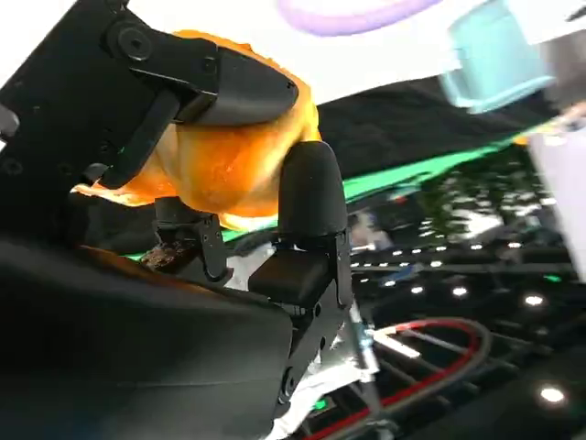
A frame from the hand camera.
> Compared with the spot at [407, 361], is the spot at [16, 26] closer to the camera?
yes
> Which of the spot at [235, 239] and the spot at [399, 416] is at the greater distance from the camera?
the spot at [399, 416]
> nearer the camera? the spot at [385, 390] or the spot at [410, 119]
the spot at [410, 119]
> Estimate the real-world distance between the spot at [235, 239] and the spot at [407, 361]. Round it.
roughly 12 feet
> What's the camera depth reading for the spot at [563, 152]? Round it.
roughly 7 feet
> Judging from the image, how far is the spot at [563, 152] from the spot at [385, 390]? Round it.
roughly 9 feet
